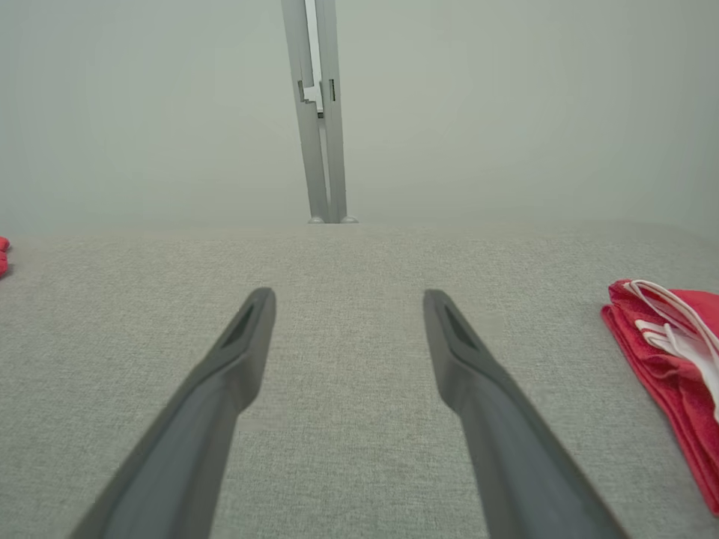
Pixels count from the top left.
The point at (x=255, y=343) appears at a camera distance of 8.7 centimeters.
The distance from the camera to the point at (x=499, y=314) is 30.7 centimeters.
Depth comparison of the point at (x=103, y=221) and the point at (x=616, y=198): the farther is the point at (x=103, y=221).
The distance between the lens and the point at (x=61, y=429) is 22.7 centimeters.
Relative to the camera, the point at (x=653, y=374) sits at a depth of 24.7 centimeters.
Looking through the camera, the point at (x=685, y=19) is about 55.7 centimeters away.
